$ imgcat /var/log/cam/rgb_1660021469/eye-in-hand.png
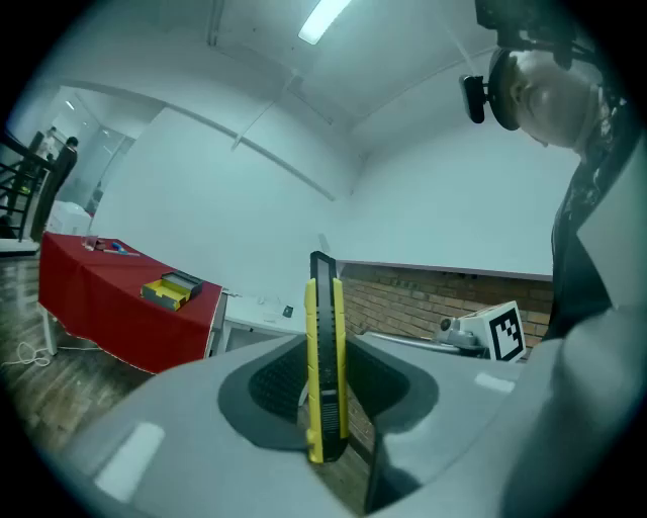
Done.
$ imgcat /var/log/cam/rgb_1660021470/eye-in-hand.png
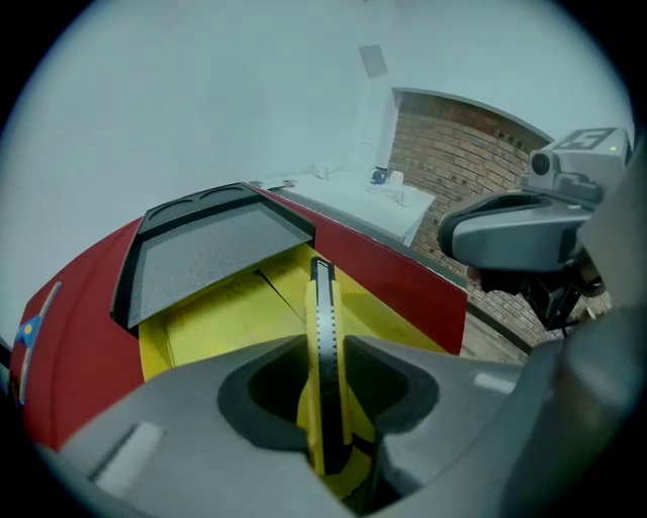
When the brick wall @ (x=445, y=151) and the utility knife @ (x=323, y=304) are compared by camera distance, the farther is the brick wall.
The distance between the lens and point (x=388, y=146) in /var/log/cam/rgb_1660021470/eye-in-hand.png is 1.0 meters.
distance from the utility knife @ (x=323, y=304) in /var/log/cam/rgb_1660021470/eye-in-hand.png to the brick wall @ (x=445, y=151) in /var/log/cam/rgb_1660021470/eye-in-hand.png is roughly 1.3 meters
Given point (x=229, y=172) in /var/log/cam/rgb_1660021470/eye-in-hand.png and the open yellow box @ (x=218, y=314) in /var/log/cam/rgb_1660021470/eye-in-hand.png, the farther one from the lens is point (x=229, y=172) in /var/log/cam/rgb_1660021470/eye-in-hand.png.
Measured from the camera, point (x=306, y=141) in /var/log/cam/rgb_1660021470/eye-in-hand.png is 0.7 meters away.
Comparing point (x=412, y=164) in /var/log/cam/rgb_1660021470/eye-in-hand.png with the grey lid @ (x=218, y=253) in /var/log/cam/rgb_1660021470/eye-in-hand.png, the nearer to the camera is the grey lid @ (x=218, y=253) in /var/log/cam/rgb_1660021470/eye-in-hand.png.
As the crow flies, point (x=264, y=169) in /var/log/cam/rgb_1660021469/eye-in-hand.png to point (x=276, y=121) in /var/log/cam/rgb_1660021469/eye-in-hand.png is 0.7 meters.
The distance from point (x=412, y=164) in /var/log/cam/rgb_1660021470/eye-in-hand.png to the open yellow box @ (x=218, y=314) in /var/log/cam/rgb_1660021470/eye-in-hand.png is 1.4 meters.
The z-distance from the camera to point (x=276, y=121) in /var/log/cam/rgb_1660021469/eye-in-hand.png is 1.4 meters.
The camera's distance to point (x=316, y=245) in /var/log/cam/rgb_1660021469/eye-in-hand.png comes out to 1.7 meters.
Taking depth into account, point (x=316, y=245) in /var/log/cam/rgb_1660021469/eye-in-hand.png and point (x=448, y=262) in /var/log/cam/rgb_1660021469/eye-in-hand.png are 1.3 meters apart.
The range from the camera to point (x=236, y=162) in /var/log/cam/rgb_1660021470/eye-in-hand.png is 0.5 meters.
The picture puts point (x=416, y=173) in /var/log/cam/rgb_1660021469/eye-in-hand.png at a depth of 1.2 meters.
